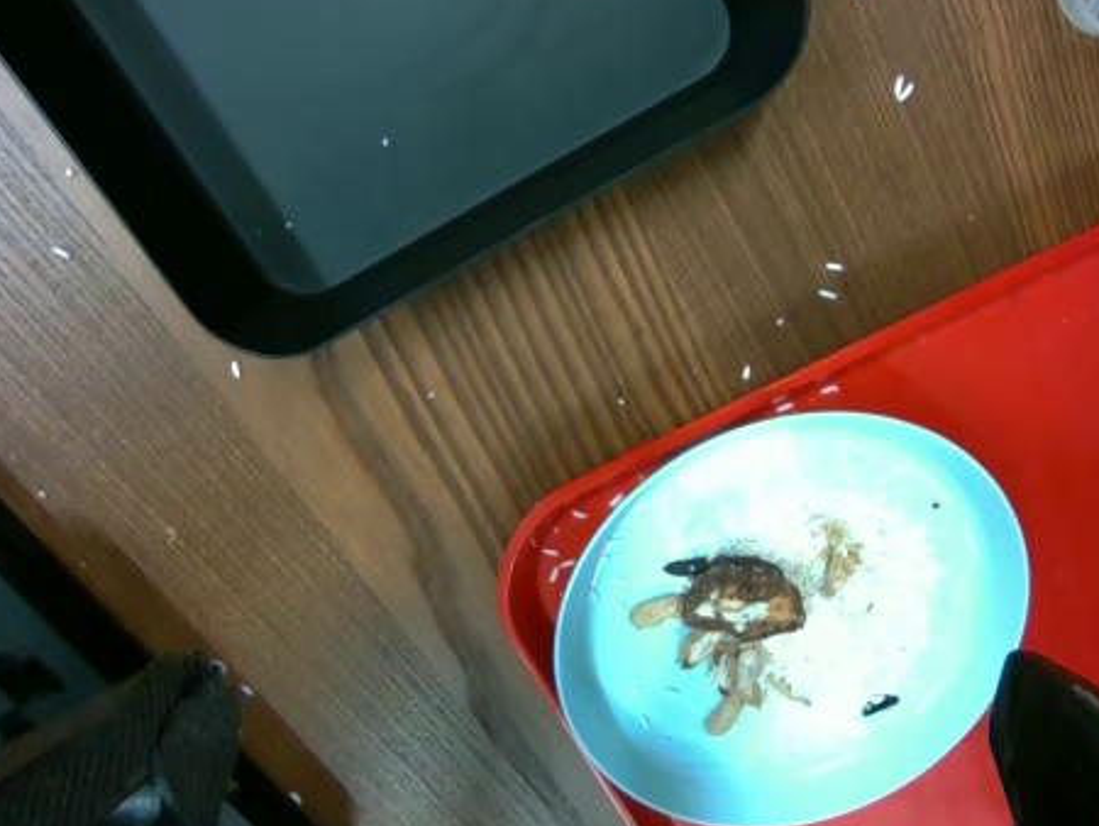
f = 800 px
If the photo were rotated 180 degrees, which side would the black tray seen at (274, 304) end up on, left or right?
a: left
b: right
b
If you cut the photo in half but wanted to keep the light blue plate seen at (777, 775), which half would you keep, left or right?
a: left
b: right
b
